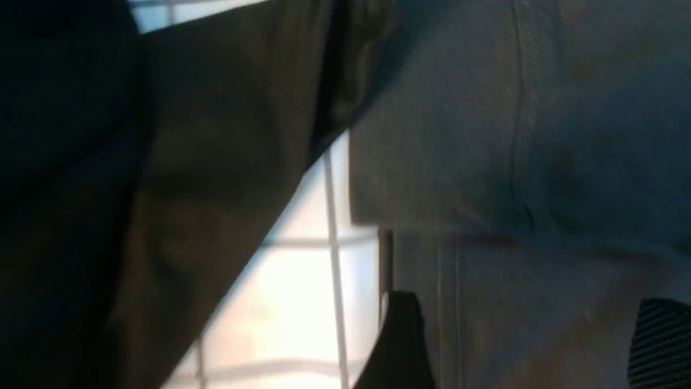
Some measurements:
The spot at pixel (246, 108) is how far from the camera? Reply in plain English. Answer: From the lens, the spot at pixel (246, 108) is about 5.9 in away.
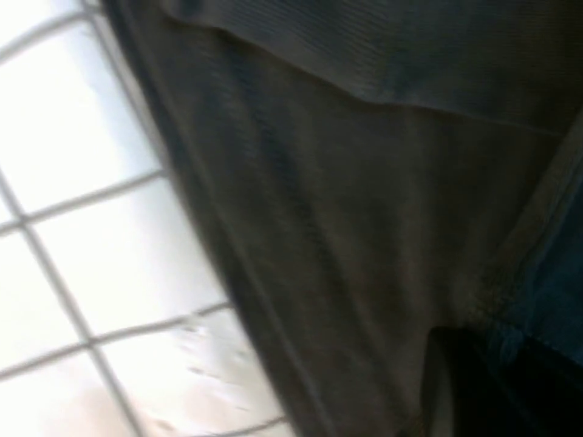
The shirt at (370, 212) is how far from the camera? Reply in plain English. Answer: From the lens, the shirt at (370, 212) is about 5.5 in away.
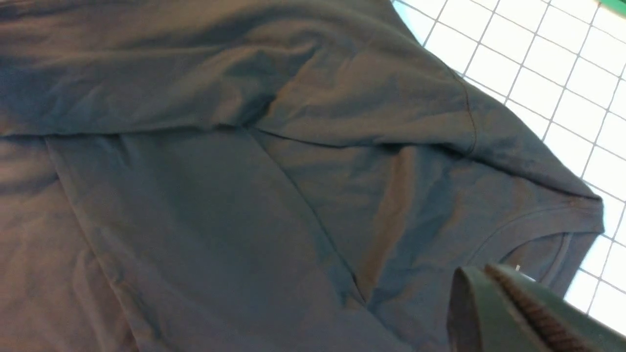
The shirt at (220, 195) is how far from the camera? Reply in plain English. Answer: From the lens, the shirt at (220, 195) is about 15.3 in away.
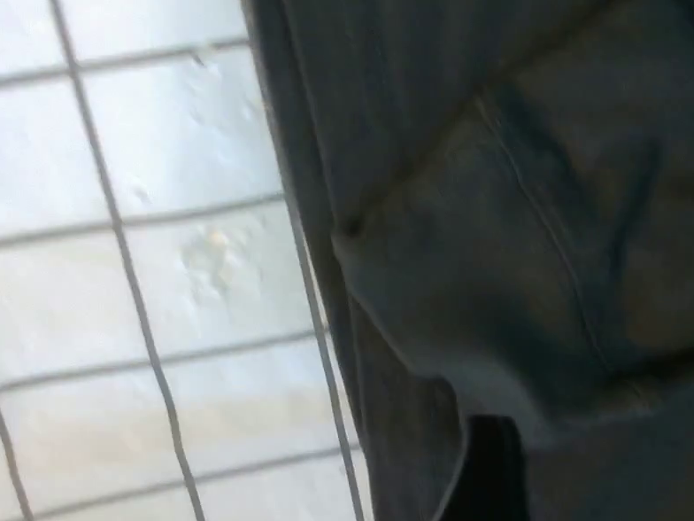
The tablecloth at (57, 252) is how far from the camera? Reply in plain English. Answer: From the lens, the tablecloth at (57, 252) is about 8.8 in away.
